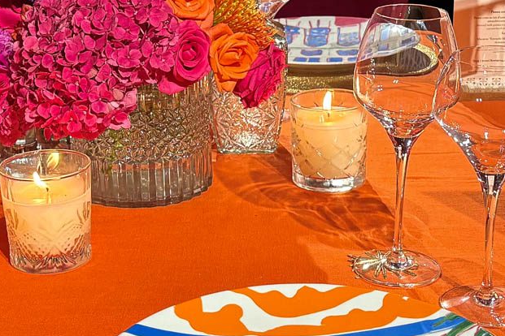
The 3D distance between the tall wine glass seen at x=401, y=114 and the surface at x=313, y=326 comes to 20.6 cm.
From where the picture was taken, the tall wine glass seen at x=401, y=114 is about 114.0 cm away.
Comparing how far the surface at x=313, y=326 and the surface at x=328, y=149 are from the camera, the nearer is the surface at x=313, y=326.
